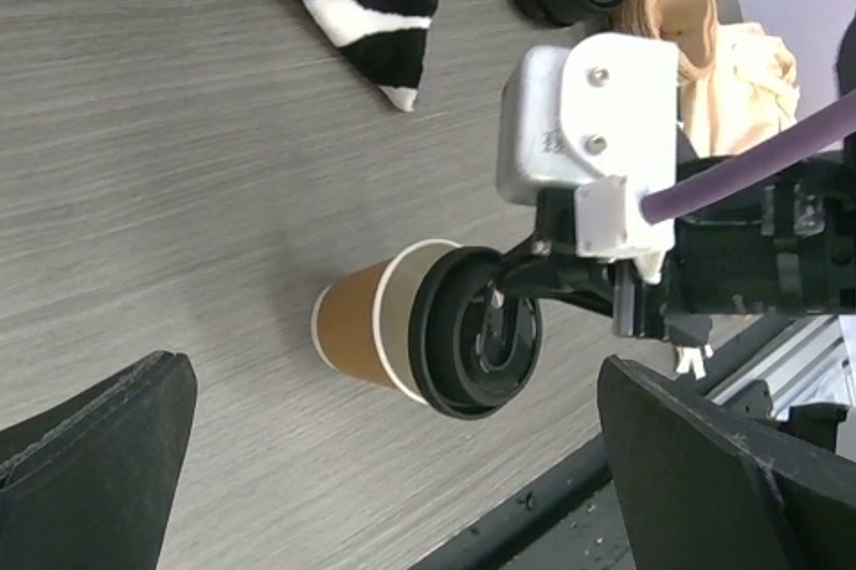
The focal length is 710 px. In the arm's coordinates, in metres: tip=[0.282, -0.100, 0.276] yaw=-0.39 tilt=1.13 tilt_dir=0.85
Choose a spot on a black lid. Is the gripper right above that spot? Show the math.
Black lid: pixel (473, 347)
Spot straight below the gripper: (104, 376)
Error right in the image: about 0.140 m
Error up in the image: about 0.013 m
Image right, in the arm's axes = (cos(yaw), sin(yaw)) = (cos(-0.39), sin(-0.39)) = (0.925, -0.380)
Image up, in the arm's axes = (-sin(yaw), cos(yaw)) = (0.380, 0.925)
Move = error right * image right + error up * image up = 0.140 * (0.925, -0.380) + 0.013 * (0.380, 0.925) = (0.134, -0.041) m
Goal = tip + move = (0.282, -0.100) + (0.134, -0.041) = (0.416, -0.141) m
Length of the move = sqrt(0.134^2 + (-0.041)^2) = 0.140 m
Lined up (within 0.02 m)? 0.140 >= 0.02, so no
